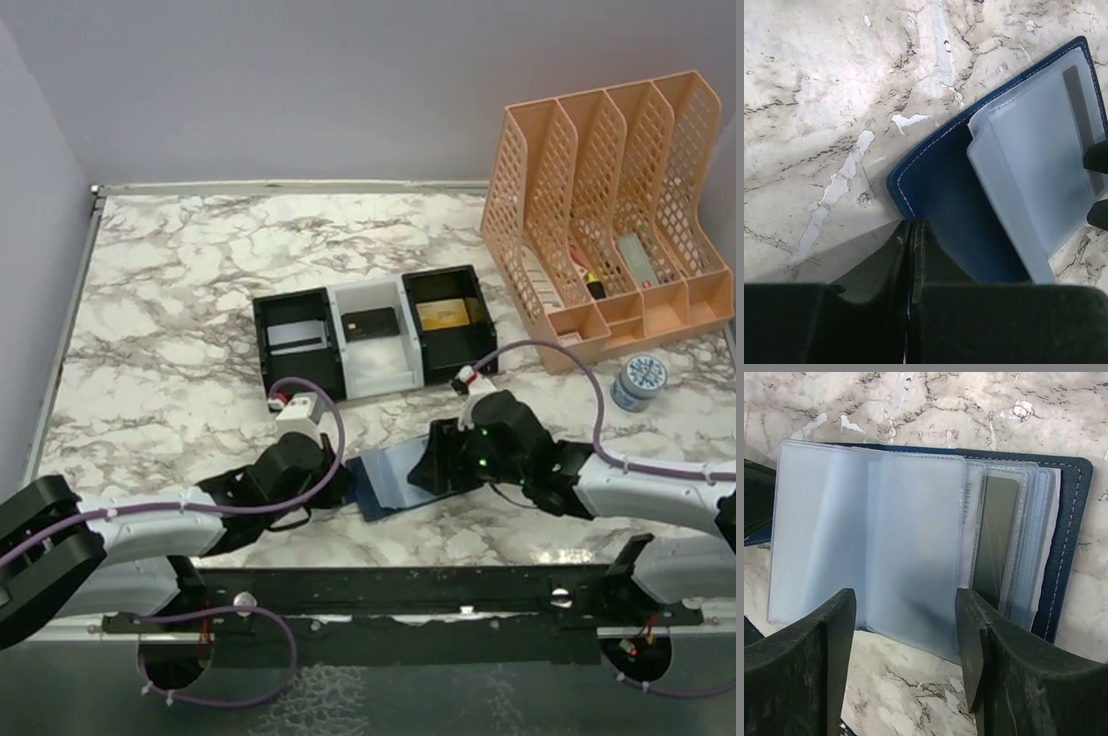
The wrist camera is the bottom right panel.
Operator: Work out how far left or right the dark grey card at 996,532 is from the claw.
Robot: Right 1.5 inches.
Operator: The dark grey card at 996,532: still ahead of the fingertips after they advance 1 inch in the direction they face? Reply YES or NO.
Robot: NO.
